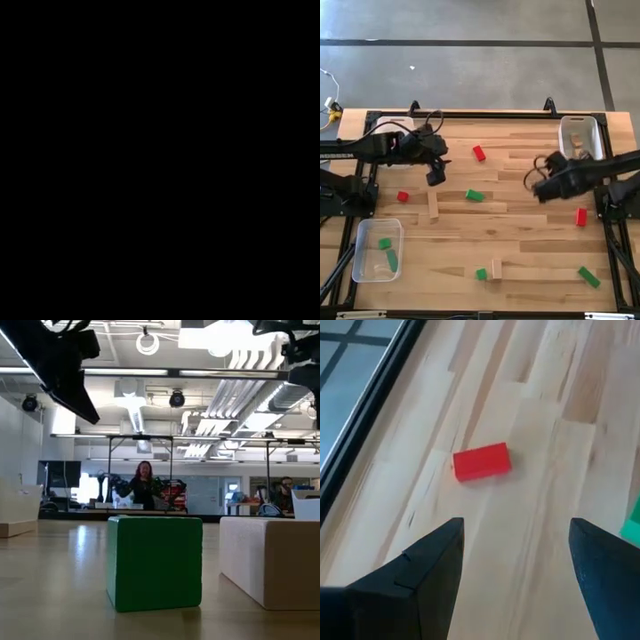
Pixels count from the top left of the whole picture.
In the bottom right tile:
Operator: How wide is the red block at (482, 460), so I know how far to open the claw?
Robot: Around 3.2cm, I'd say.
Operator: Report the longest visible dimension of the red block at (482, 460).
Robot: It measures roughly 6.4cm.
